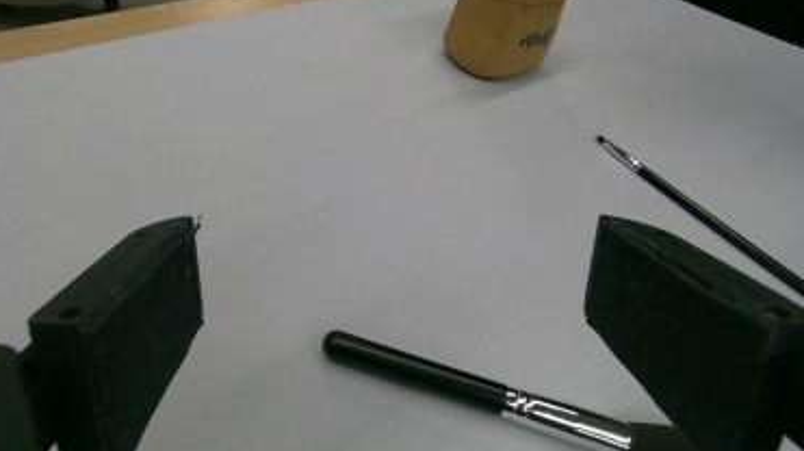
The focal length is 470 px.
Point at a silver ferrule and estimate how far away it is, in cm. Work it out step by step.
Pixel: (568, 423)
Edges: (506, 403), (629, 444)
Size in pixels = √((629 − 506)² + (444 − 403)²) = 130 px
True size ≈ 4.7 cm
Distance from the camera = focal length × true size / size in pixels = 470 × 4.7 / 130 = 17.0 cm
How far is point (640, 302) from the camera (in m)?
0.081
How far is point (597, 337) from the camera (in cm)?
21.2
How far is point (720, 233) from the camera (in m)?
0.263
